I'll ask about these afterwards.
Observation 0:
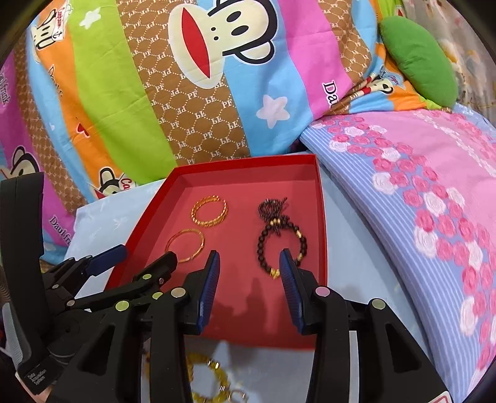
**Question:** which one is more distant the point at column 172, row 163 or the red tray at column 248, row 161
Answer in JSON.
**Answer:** {"estimate": "point at column 172, row 163"}

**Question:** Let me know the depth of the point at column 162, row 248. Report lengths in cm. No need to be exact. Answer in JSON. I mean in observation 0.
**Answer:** {"estimate_cm": 26}

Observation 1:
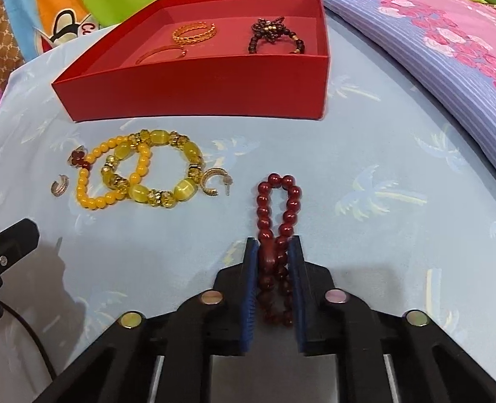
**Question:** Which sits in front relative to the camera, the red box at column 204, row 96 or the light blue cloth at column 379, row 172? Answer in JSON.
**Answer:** {"estimate": "light blue cloth"}

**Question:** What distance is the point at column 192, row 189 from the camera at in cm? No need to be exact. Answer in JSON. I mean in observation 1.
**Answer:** {"estimate_cm": 15}

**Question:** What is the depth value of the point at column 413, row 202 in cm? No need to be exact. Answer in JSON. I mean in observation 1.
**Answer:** {"estimate_cm": 13}

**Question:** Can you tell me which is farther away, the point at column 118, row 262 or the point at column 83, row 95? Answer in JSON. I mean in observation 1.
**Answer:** {"estimate": "point at column 83, row 95"}

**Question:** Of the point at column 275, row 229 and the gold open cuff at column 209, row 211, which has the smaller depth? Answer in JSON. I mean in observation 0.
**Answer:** {"estimate": "point at column 275, row 229"}

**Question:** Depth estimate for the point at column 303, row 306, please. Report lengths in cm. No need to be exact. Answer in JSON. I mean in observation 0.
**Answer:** {"estimate_cm": 7}

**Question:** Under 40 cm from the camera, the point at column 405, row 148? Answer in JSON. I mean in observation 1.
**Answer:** {"estimate": true}

